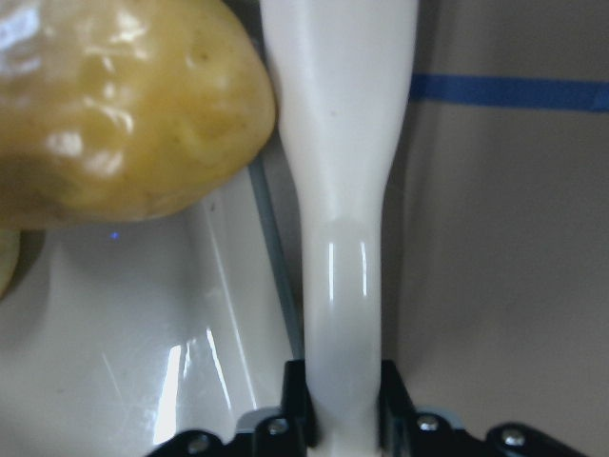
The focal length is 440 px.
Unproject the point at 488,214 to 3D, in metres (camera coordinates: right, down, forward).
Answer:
(0.063, -0.005, 0.151)

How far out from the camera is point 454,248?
154mm

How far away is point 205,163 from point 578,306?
135 millimetres

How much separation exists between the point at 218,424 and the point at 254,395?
0.02 metres

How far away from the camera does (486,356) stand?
15.8cm

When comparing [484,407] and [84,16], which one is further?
[484,407]

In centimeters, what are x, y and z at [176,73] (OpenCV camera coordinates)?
(-3.0, -3.6, 10.1)

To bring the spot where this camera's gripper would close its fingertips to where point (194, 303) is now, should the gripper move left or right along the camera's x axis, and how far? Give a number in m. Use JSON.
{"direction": "left", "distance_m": 0.054}

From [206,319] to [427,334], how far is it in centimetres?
8.1

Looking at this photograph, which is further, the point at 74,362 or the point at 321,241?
the point at 74,362

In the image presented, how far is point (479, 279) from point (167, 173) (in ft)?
0.36

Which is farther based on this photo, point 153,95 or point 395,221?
point 395,221

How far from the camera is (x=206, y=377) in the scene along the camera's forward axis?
16.8 centimetres

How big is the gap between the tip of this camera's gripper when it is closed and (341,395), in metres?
0.04

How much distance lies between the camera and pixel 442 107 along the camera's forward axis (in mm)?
149

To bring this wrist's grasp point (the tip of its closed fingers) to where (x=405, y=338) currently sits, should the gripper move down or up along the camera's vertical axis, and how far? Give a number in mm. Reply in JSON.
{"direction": "up", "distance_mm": 18}

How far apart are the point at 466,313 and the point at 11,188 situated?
0.474 feet

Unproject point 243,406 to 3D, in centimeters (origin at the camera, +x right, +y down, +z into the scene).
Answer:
(-2.4, 6.7, 16.8)

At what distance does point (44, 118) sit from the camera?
0.335 feet

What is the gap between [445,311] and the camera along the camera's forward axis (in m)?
0.16

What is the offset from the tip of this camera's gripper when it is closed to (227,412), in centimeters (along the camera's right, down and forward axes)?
(-4.2, 1.2, 0.8)

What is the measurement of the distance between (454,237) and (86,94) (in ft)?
0.39

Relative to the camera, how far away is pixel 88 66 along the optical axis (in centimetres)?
10.3

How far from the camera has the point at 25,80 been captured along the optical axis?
0.332 feet

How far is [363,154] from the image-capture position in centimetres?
11.3
